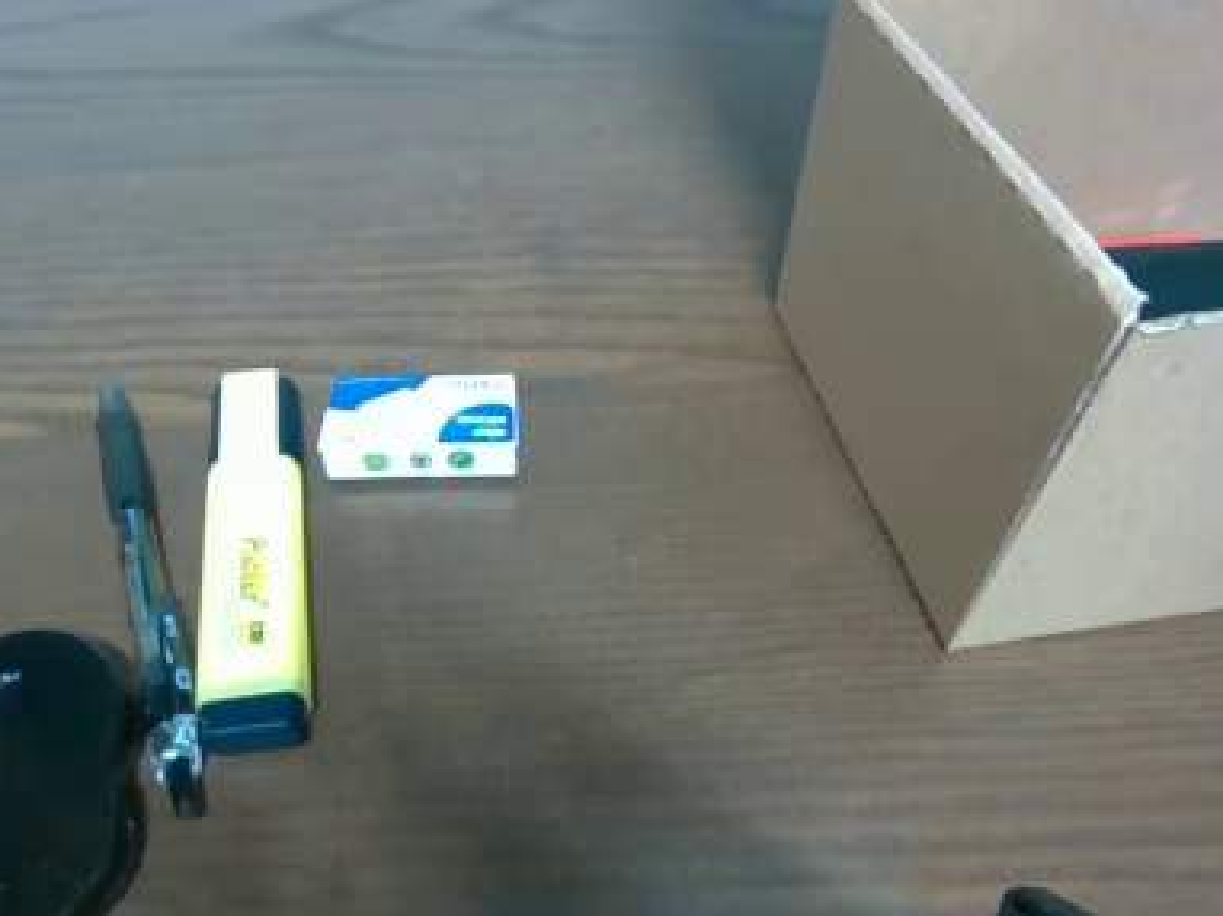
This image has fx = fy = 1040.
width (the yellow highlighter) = 1 inch.
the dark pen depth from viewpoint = 9 inches.
